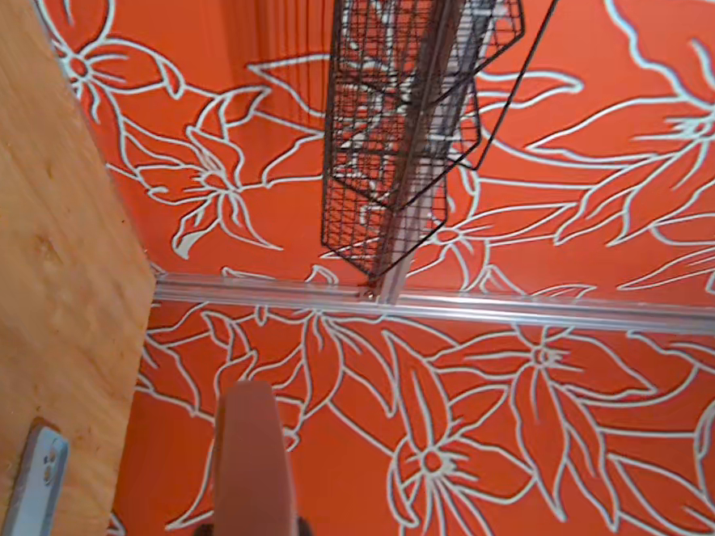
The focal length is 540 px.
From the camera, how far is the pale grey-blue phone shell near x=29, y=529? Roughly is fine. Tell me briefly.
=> Around 18 inches.
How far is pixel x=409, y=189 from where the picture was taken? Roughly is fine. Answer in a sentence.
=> It's 27 inches away.
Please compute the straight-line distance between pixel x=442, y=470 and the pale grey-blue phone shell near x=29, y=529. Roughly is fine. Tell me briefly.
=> Approximately 23 inches.
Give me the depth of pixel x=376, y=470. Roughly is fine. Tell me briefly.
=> Around 34 inches.
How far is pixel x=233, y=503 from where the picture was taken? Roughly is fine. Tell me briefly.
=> Somewhere near 3 inches.
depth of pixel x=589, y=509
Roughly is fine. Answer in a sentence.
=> I'd estimate 34 inches.
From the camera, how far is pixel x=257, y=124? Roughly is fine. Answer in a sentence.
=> It's about 24 inches away.
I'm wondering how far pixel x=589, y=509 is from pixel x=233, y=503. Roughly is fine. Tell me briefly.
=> Estimated: 36 inches.
